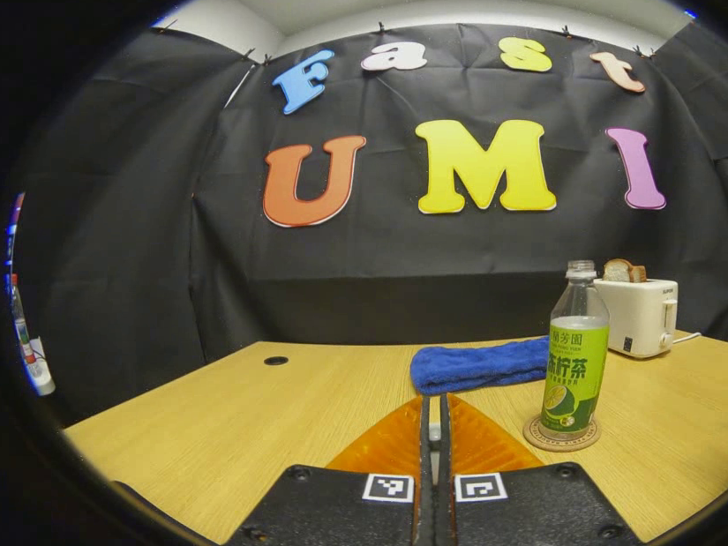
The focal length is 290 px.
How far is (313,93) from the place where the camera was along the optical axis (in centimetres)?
77.9

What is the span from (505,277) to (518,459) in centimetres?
56.3

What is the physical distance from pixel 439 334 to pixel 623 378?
41.2 centimetres

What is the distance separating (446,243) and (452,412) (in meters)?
0.54

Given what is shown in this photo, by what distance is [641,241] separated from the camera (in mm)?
445

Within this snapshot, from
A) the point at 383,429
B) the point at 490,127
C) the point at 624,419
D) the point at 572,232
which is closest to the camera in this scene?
the point at 383,429

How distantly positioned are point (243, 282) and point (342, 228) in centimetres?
33.5

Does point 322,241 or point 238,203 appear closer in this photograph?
point 322,241

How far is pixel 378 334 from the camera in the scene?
65.4cm

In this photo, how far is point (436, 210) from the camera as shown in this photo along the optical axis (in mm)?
625

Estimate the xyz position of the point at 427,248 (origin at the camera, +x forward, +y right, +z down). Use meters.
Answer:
(0.622, 0.142, -0.064)

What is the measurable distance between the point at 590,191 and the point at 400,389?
66.5 cm

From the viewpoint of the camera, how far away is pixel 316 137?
75.0 centimetres

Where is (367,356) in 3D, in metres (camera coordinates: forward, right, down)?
(0.566, 0.002, 0.197)

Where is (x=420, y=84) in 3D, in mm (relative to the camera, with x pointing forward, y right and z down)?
(666, 124, -654)

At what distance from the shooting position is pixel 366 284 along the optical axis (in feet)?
2.14

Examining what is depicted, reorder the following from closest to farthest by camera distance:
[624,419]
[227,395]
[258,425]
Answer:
[624,419] → [258,425] → [227,395]

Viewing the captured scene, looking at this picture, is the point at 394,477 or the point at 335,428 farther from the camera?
the point at 335,428

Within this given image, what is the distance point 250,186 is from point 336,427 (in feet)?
2.54

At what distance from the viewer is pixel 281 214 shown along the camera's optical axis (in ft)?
2.44

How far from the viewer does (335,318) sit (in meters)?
0.68

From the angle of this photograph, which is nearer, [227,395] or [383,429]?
[383,429]

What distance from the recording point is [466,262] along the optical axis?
59.2cm
